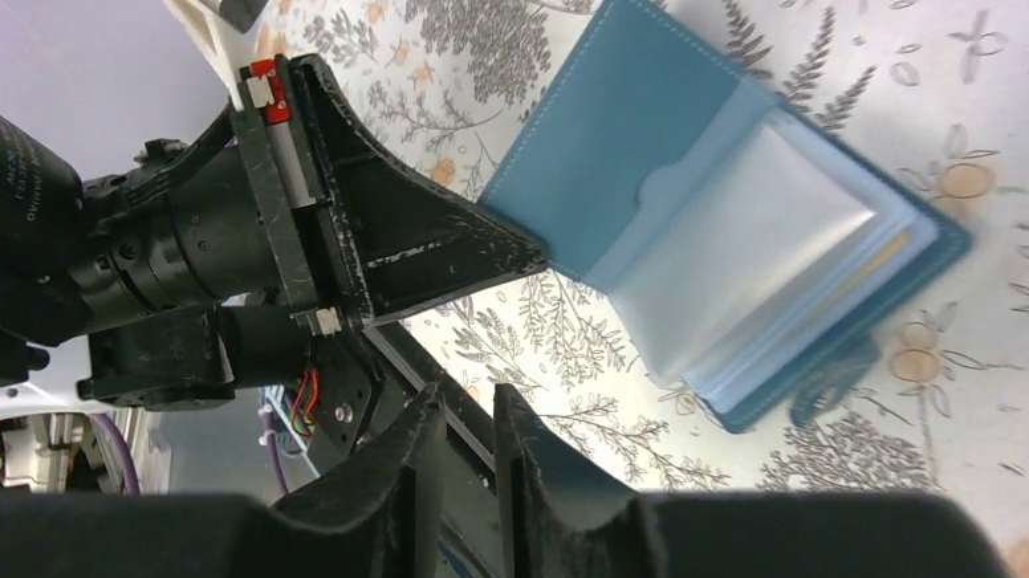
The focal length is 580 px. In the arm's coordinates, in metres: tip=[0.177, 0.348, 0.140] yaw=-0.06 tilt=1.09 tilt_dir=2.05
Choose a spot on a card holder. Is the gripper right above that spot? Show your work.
Card holder: pixel (753, 245)
Going straight down, the gripper lands at: (665, 368)
Offset right in the image ≈ 0.032 m
Offset up in the image ≈ 0.046 m
Image right, in the arm's axes = (cos(yaw), sin(yaw)) = (cos(-0.06), sin(-0.06)) = (0.998, -0.060)
Image up, in the arm's axes = (-sin(yaw), cos(yaw)) = (0.060, 0.998)
Move = offset right × image right + offset up × image up = 0.032 × (0.998, -0.060) + 0.046 × (0.060, 0.998) = (0.035, 0.044) m
Goal = tip + move = (0.177, 0.348) + (0.035, 0.044) = (0.212, 0.392) m
Distance to move = √(0.035² + 0.044²) = 0.056 m
Lined up (within 0.02 m)? 0.056 ≥ 0.02, so no
